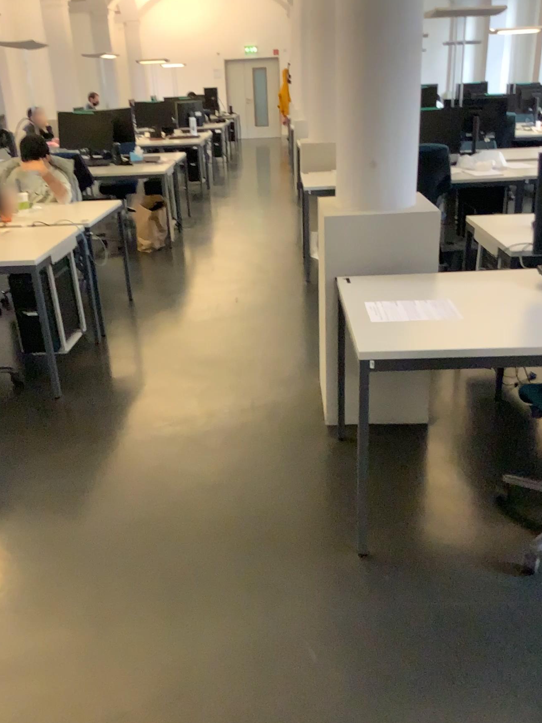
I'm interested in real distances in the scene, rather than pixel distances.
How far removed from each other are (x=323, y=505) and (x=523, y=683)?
3.05 ft

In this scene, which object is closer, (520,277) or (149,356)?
(520,277)

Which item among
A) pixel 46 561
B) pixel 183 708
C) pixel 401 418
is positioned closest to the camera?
pixel 183 708

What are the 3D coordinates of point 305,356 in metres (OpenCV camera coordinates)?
(0.20, -0.03, 3.83)

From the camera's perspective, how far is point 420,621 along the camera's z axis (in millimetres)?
1942

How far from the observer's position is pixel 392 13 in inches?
96.7

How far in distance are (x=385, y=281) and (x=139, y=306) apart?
266cm

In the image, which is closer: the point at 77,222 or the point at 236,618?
the point at 236,618

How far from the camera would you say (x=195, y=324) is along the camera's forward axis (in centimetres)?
440

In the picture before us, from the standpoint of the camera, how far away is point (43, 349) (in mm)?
3351

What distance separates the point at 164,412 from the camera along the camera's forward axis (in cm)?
324

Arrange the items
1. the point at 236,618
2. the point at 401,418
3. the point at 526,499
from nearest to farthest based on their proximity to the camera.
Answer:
the point at 236,618 < the point at 526,499 < the point at 401,418

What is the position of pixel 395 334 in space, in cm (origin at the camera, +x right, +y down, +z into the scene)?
(39, -9, 209)

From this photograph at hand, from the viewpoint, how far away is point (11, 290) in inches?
132

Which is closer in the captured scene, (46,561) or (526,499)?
(46,561)

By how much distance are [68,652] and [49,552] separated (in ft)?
1.57

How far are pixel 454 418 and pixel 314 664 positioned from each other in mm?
1584

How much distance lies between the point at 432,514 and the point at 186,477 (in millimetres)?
976

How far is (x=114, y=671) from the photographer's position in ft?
5.95

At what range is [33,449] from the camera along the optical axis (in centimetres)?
295

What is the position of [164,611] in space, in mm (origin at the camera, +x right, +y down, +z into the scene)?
(-320, 754, 2009)

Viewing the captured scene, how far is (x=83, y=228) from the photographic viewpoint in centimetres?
381

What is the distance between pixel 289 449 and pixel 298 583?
83 centimetres
